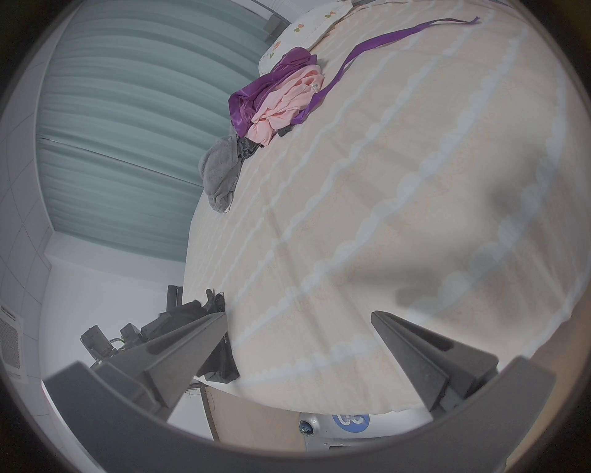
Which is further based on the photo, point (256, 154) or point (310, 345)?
point (256, 154)

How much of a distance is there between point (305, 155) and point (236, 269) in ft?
0.85

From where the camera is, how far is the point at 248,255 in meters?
0.29

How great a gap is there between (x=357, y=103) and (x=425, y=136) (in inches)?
4.42

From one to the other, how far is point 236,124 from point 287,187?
0.27m

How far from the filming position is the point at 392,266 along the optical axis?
0.11 meters

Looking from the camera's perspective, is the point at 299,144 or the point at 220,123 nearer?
the point at 299,144

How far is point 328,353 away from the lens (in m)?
0.13

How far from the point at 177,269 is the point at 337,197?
3.06m

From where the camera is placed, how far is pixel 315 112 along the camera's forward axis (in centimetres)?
23.0

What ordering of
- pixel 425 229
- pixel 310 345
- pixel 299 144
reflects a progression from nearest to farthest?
pixel 425 229, pixel 310 345, pixel 299 144

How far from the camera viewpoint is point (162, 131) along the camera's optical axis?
1017 mm

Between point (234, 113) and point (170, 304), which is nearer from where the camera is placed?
point (234, 113)

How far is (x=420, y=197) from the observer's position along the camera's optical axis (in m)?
0.10

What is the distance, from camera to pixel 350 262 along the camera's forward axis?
5.41 inches

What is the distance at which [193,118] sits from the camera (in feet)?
3.48

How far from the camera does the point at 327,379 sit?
121 millimetres

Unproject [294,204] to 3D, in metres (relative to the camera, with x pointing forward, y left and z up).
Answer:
(0.218, 0.001, 0.044)

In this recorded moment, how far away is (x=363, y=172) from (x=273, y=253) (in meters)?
0.16

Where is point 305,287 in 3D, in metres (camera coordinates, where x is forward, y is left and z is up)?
(0.171, -0.011, -0.056)

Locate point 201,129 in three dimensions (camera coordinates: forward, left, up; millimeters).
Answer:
(1160, 858, 983)

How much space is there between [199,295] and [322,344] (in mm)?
614

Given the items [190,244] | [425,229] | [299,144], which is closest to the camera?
[425,229]
